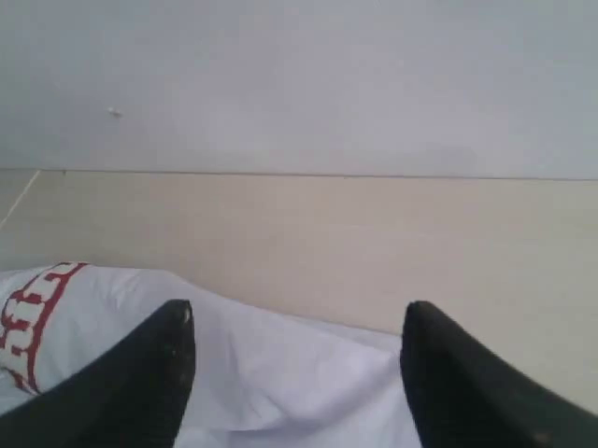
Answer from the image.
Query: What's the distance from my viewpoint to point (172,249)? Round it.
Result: 20 inches
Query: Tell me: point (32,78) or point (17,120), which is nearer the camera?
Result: point (32,78)
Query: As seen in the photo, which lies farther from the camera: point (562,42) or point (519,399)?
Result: point (562,42)
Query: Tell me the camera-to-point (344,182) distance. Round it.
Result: 17 inches
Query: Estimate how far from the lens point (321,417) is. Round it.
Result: 13 inches
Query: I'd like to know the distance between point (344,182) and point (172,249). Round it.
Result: 8 inches
